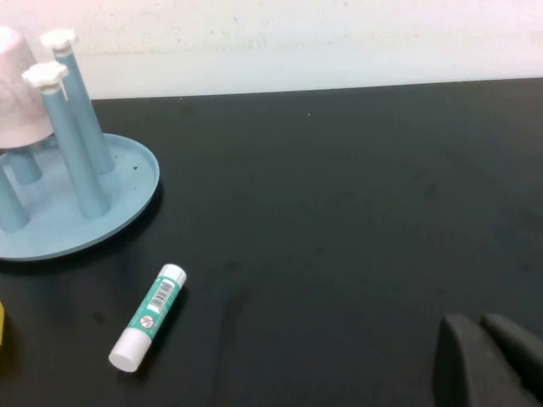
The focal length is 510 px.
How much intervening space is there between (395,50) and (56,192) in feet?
1.41

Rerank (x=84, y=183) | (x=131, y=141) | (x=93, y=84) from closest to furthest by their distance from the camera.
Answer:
1. (x=84, y=183)
2. (x=131, y=141)
3. (x=93, y=84)

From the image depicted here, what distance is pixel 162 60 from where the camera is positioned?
644 millimetres

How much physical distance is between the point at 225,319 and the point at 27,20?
0.46 m

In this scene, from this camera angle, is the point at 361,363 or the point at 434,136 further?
the point at 434,136

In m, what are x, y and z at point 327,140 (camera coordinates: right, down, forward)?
(0.068, -0.075, 0.554)

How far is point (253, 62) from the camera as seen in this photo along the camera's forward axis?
647 millimetres

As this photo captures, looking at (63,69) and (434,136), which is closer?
(63,69)

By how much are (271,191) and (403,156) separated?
0.475 ft

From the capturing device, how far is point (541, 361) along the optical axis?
91 mm

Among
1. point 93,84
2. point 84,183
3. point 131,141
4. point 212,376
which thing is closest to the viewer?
point 212,376

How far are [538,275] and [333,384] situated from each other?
191 millimetres

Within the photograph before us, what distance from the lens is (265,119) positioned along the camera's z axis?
594 millimetres

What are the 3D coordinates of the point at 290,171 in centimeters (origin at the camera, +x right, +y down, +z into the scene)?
(2.6, -3.8, 51.3)

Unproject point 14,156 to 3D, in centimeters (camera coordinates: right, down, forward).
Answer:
(-22.5, -4.8, 46.6)

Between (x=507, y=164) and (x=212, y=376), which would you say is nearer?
(x=212, y=376)

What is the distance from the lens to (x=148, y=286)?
404 millimetres

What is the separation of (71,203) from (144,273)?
117mm

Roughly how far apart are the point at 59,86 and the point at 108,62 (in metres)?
0.29

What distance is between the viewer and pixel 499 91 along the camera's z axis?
619mm

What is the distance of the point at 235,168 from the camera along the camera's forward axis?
521 millimetres

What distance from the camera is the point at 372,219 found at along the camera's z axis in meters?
0.46

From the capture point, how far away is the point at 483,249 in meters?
0.42
